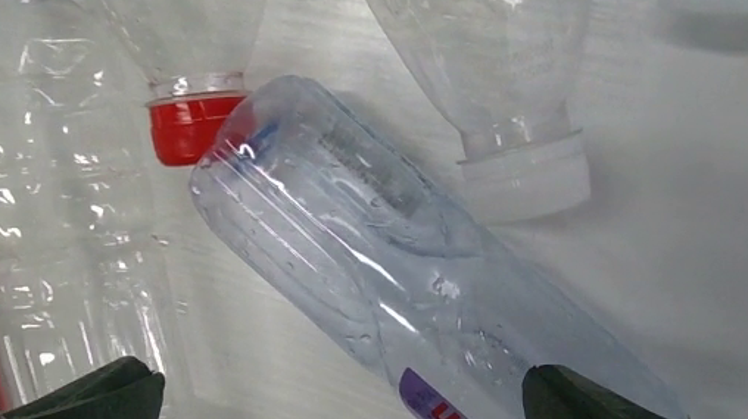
What is the Euclidean distance from the gripper fingertips to the red cap at (187, 119)?
(a) 9 cm
(b) 4 cm
(c) 6 cm
=> a
What is the Euclidean distance from the gripper fingertips to the white cap at (526, 183)?
(a) 2 cm
(b) 7 cm
(c) 14 cm
(d) 3 cm
=> b
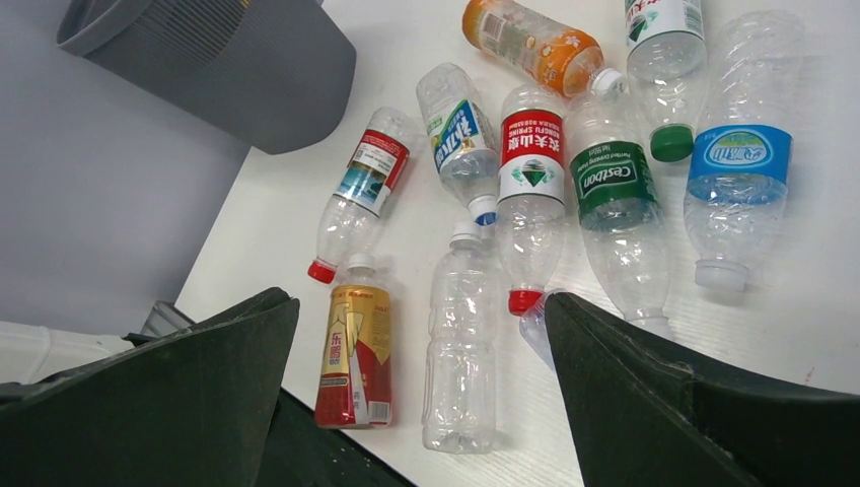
What is the Euclidean distance from the gripper fingertips to the orange bottle at (542, 46)?
(a) 38 cm
(b) 68 cm
=> a
What is the Euclidean distance from the gripper fingertips to the white cap at (721, 274)?
(a) 46 cm
(b) 27 cm
=> b
